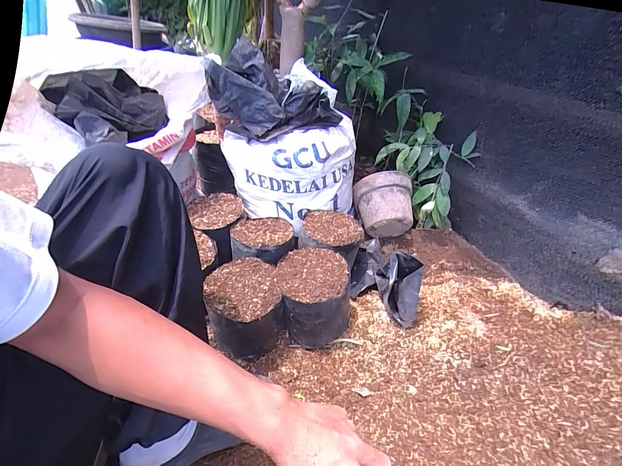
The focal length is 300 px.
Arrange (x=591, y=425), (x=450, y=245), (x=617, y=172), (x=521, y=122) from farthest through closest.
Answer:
(x=450, y=245) → (x=521, y=122) → (x=617, y=172) → (x=591, y=425)

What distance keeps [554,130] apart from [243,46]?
0.752 metres

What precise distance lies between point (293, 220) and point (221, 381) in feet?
1.822

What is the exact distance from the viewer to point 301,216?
804 millimetres

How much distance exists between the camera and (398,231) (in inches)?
35.52

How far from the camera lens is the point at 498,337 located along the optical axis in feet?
1.985

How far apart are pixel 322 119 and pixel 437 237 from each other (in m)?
0.520

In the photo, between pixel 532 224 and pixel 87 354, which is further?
pixel 532 224

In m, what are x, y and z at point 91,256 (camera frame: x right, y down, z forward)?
(-0.241, 0.026, 0.328)

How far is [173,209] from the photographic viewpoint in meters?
0.397

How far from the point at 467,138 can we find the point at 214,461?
973 millimetres

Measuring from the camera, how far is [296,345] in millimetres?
678

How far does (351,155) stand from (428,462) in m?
0.684

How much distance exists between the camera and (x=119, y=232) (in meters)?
0.332

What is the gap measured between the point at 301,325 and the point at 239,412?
0.329m

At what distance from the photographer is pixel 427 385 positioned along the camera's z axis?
0.576 meters

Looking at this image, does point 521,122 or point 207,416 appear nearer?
point 207,416

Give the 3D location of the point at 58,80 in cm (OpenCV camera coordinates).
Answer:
(-57.8, -34.9, 68.6)

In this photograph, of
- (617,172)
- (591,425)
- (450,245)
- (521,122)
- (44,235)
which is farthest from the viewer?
(450,245)

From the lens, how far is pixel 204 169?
1051mm

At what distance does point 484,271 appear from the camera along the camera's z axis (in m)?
0.893

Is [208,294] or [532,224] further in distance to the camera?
[532,224]

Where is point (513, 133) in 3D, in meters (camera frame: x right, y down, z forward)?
(0.528, -0.260, 0.782)
